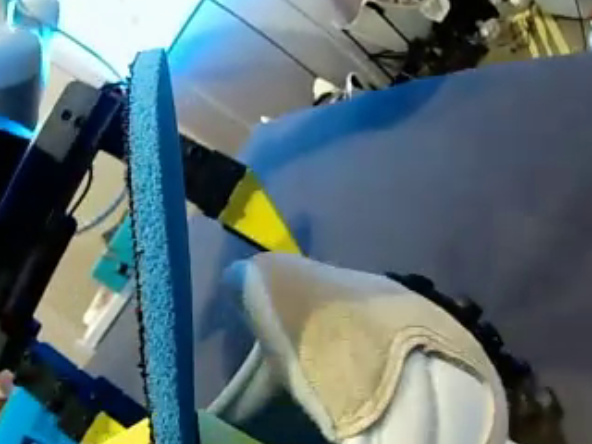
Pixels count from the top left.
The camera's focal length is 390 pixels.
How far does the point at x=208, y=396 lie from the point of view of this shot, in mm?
315 mm.
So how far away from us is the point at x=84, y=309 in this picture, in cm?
Looks like 233.3 cm.
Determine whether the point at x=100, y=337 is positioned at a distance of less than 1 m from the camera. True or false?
False
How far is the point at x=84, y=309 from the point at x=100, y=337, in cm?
About 84.7 cm, straight-line.
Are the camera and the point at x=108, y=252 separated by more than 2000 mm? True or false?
False
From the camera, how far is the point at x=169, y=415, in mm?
Close to 67 mm.
